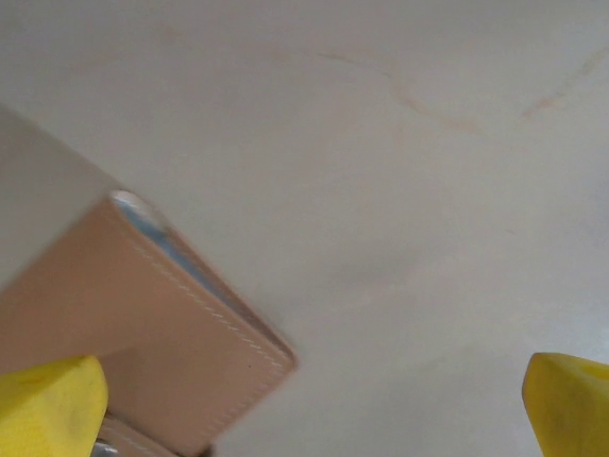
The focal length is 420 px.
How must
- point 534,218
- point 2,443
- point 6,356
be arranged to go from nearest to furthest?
point 2,443 < point 6,356 < point 534,218

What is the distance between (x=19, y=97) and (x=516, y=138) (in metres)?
0.14

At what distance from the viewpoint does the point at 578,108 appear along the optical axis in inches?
5.03

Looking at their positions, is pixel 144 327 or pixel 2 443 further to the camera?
pixel 144 327

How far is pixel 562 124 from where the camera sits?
0.422 ft

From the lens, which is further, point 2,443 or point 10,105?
point 10,105

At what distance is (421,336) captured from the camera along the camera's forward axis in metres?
0.14

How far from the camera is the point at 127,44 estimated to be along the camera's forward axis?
0.11m

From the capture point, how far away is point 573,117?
0.421ft

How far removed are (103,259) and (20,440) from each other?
4.3cm

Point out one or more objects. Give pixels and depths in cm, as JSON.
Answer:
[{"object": "card holder", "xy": [147, 328], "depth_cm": 11.1}]

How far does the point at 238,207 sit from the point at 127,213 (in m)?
0.03

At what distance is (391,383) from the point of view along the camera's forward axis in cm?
14.6

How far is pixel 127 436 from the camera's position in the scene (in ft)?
0.38

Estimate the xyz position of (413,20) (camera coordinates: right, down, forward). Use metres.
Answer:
(0.031, -0.059, 0.116)

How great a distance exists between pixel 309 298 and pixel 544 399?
0.07 m

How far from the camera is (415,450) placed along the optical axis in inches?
6.11

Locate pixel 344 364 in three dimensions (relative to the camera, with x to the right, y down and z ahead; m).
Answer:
(0.014, 0.046, 0.142)
